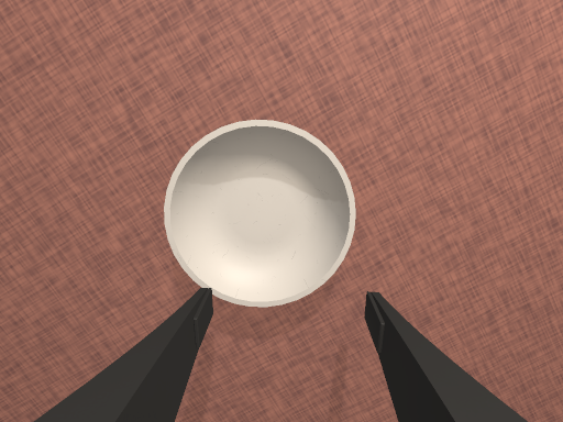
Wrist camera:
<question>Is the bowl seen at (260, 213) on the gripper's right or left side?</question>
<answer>Left.</answer>
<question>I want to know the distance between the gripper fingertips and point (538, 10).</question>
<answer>Around 201 millimeters.</answer>
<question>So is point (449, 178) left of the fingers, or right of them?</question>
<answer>Right.</answer>
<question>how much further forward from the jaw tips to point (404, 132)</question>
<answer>Around 44 millimeters.</answer>
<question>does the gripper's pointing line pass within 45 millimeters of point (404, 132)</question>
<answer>No.</answer>
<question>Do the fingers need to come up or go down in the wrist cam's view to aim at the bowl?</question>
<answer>Up.</answer>
